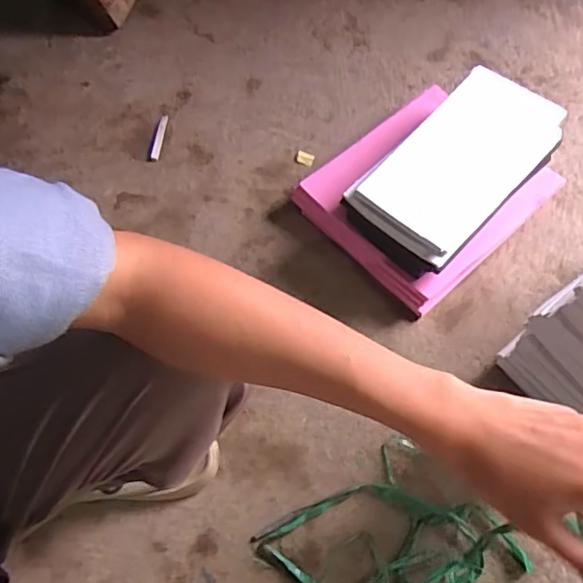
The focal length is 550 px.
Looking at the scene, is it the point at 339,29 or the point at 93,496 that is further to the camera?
the point at 339,29

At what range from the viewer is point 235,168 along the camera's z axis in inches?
34.03

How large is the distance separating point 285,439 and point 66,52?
77.5cm

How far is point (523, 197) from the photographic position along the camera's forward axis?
30.14 inches

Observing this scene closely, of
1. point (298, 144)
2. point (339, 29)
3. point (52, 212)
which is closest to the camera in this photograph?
point (52, 212)

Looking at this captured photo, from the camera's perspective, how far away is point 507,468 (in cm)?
29.2

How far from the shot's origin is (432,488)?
65.3 cm

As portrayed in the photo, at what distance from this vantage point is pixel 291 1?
40.61 inches

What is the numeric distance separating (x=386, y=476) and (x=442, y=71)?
688mm

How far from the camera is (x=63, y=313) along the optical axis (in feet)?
0.862

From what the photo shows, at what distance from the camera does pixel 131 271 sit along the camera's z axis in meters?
0.302

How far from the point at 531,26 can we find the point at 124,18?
2.423ft

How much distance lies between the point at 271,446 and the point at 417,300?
267mm

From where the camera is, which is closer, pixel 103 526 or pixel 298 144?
pixel 103 526

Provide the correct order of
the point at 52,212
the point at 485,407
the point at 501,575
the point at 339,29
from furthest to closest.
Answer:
the point at 339,29 > the point at 501,575 > the point at 485,407 > the point at 52,212

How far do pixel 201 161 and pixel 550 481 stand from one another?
2.366ft

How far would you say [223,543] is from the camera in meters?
0.629

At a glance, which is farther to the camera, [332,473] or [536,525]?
[332,473]

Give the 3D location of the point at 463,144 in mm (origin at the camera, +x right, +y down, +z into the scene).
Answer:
(238, -203, 754)

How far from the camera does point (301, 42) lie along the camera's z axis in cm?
98.0

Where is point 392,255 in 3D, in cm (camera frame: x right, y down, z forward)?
(13.2, -4.7, 71.6)

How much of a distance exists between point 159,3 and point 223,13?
12.4cm

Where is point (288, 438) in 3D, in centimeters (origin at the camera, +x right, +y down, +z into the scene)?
(-0.4, 18.4, 68.2)
